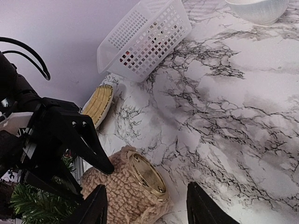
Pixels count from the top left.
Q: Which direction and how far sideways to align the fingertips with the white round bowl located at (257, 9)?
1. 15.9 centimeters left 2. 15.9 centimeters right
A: 2.
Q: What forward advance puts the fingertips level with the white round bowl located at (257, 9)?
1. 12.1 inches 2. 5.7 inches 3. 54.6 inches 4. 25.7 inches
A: 2.
